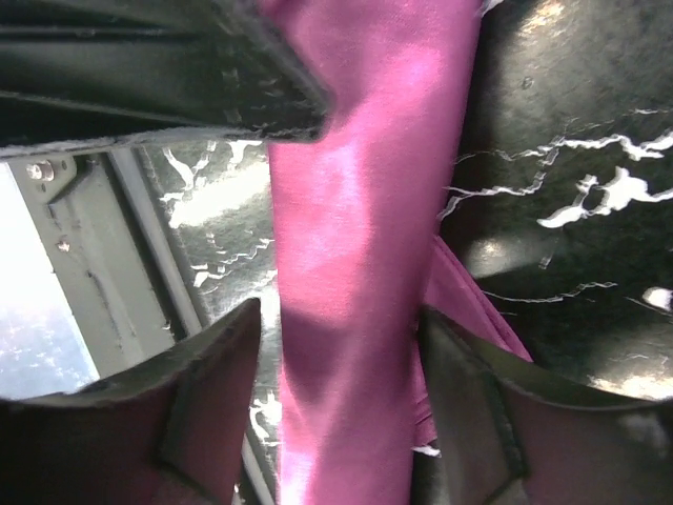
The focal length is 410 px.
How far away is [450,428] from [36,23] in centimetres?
12.2

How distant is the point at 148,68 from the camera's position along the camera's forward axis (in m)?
0.08

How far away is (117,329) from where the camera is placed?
28.6cm

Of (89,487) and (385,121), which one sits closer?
(89,487)

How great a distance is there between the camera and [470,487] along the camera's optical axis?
0.303ft

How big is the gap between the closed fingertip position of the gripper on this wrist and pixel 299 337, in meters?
0.02

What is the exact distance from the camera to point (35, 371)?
0.41 metres

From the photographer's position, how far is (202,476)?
90 mm

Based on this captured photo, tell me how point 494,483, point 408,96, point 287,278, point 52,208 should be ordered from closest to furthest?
point 494,483 → point 408,96 → point 287,278 → point 52,208

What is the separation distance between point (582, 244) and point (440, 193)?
0.04m

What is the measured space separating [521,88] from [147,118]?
98mm

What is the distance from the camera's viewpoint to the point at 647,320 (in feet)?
0.38

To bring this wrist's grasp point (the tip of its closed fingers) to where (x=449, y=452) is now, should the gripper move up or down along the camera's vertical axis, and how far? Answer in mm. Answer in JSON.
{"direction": "down", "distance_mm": 33}

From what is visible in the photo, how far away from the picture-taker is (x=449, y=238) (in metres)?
0.14

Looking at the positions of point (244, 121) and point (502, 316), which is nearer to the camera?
point (244, 121)

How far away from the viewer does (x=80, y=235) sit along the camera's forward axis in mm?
278

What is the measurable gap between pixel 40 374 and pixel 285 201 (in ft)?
1.37

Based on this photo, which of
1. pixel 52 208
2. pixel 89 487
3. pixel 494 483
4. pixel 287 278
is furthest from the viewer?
pixel 52 208

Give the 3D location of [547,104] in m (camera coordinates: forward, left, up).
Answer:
(0.113, -0.057, 0.042)

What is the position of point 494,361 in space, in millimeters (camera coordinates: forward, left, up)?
(90, -34, -23)

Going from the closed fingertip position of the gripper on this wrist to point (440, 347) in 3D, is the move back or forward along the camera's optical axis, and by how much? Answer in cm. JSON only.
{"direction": "back", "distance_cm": 3.0}

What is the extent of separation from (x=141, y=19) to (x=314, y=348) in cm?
9.8

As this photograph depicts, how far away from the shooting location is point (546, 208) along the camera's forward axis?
12.1 centimetres

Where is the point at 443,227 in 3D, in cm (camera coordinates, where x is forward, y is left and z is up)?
(14.0, -3.5, 1.0)

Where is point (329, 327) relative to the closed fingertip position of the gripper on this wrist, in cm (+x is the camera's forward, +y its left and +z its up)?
(-2.0, 0.2, -0.3)

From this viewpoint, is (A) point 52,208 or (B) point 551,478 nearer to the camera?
(B) point 551,478

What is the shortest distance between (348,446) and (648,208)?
11.6 centimetres
